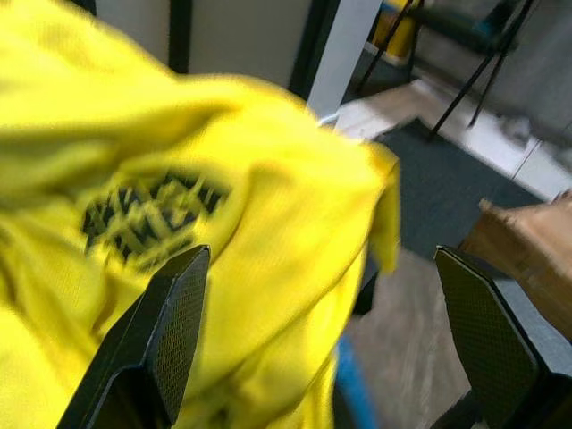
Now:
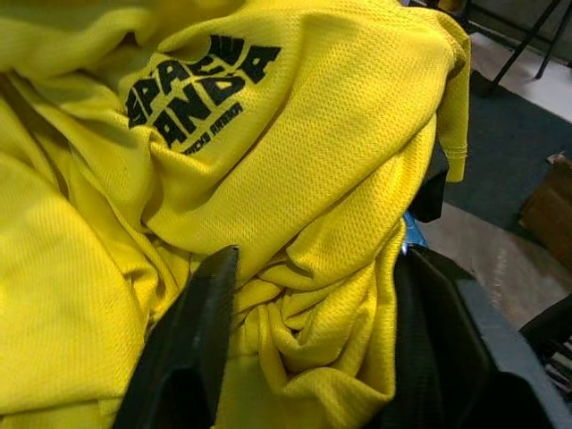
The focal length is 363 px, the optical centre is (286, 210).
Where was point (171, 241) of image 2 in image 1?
hidden
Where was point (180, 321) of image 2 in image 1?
on the gripper
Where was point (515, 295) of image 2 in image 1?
hidden
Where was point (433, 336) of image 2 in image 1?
out of view
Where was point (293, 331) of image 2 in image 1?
out of view
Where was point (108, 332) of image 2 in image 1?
out of view
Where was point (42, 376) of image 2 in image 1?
out of view
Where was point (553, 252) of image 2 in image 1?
hidden
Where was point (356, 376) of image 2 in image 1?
out of view
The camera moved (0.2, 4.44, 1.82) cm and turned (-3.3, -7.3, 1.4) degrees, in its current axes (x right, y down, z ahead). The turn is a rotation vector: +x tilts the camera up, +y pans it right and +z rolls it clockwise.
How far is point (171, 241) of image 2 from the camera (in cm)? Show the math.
Same point in image 1: hidden, so can't triangulate
Depth ≈ 12.8 cm
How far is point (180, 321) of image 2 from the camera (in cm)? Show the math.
Same point in image 1: it moves with the camera, so can't triangulate
Depth ≈ 7.6 cm
